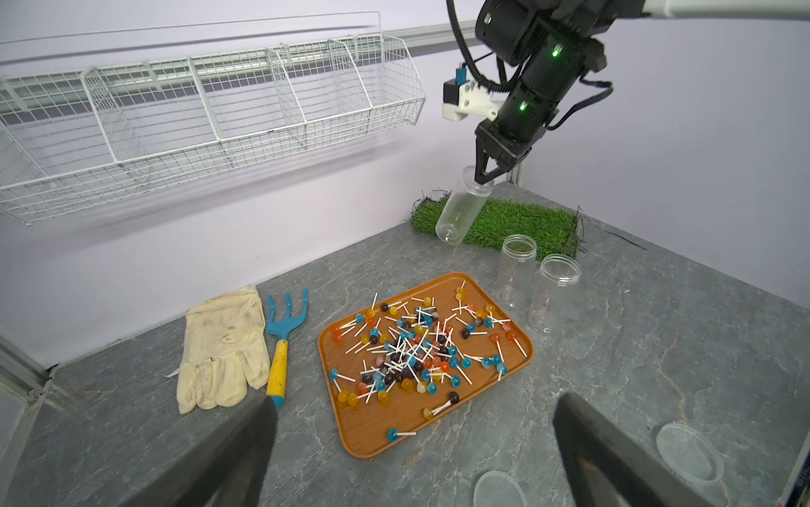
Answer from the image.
quick check: the jar near <468, 197> left or right of the tool tip right
quick check: the brown tray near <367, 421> left or right of the tool tip left
Looking through the gripper camera, what's the vertical distance between the gripper's aim line and the brown tray? 10.8 in down
Tell me how much farther the gripper must advance to line up with the jar near <468, 197>. 14.1 in
Quick check: fingertips to the brown tray, along the approach axis, how far? 7.1 in
